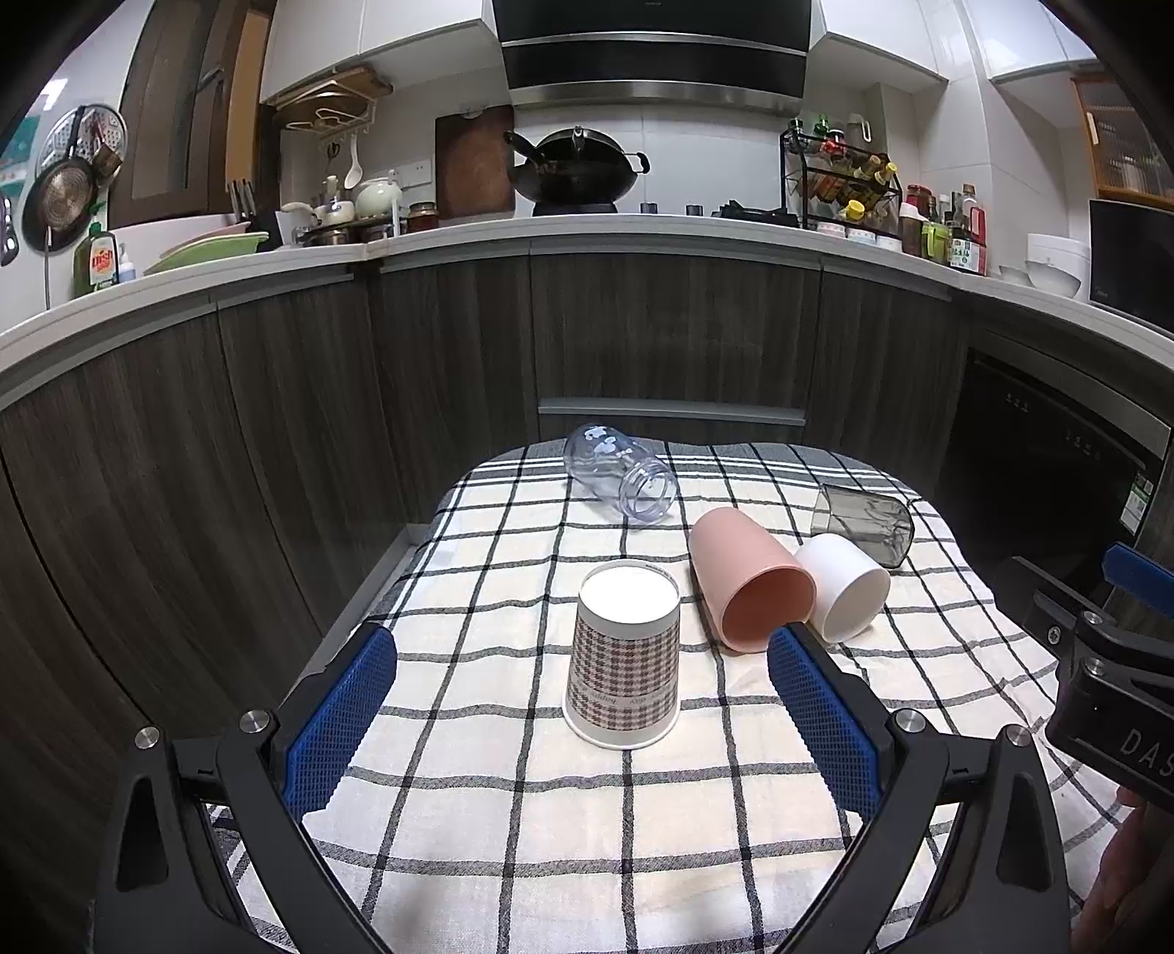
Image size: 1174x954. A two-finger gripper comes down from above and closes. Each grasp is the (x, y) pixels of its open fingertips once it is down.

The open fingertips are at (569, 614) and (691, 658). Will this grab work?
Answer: Yes

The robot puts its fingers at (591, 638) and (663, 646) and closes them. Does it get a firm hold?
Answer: No

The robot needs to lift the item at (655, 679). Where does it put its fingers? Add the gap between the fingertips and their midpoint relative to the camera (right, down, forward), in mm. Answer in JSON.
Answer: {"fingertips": [[555, 636], [699, 646]], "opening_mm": 75, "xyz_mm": [24, 74, 223]}

